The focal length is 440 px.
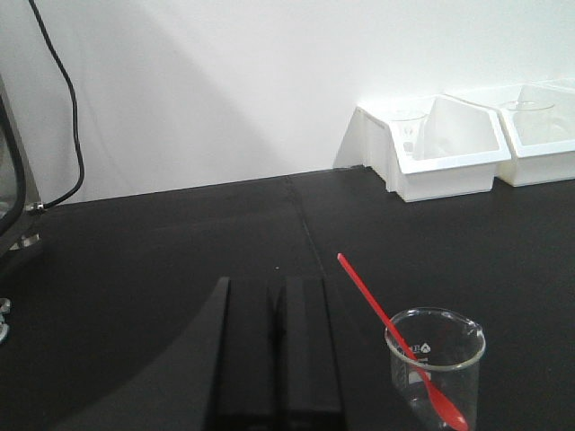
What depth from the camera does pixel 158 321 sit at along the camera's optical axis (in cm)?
44.4

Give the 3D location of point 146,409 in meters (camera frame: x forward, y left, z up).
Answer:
(0.065, 0.019, -0.031)

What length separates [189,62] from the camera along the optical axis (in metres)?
0.755

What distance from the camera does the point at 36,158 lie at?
784 mm

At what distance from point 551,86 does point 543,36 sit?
0.343 feet

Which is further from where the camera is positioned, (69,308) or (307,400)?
(69,308)

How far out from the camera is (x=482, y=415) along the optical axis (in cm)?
30.4

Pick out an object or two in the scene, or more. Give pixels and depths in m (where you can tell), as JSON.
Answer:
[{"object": "black counter", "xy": [180, 233], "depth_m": 0.638}, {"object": "glass beaker", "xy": [440, 356]}, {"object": "red spoon", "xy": [376, 305]}]

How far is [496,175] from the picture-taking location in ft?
2.269

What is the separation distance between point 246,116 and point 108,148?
9.92 inches

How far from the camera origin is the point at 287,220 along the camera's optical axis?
0.642 metres

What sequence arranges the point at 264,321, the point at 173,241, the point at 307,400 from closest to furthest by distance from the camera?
the point at 307,400
the point at 264,321
the point at 173,241

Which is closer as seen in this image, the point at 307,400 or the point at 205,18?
the point at 307,400

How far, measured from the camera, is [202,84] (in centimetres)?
77.0

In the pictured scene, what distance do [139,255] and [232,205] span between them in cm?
18.2

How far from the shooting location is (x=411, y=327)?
0.297 m

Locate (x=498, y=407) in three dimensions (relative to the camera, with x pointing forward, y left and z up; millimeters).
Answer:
(309, -153, -147)
